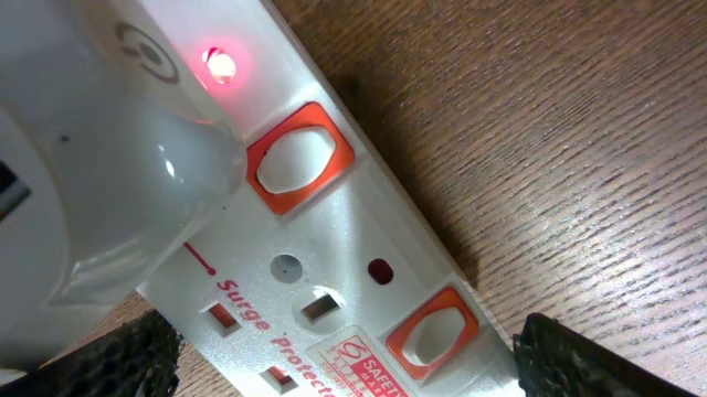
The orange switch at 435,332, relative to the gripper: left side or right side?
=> right
